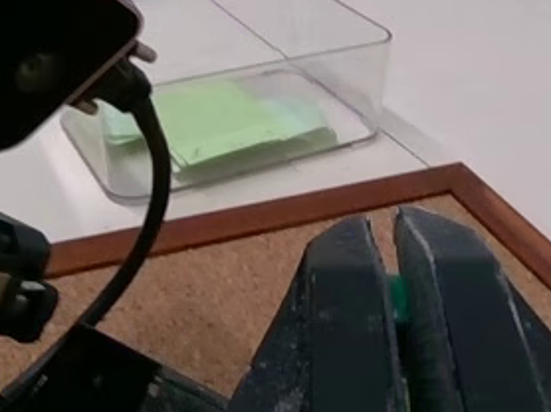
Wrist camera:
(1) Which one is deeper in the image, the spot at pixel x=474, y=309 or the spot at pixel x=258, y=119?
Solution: spot at pixel x=258, y=119
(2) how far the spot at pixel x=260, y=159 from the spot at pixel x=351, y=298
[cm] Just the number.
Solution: 29.5
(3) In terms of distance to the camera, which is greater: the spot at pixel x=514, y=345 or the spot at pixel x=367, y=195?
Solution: spot at pixel x=367, y=195
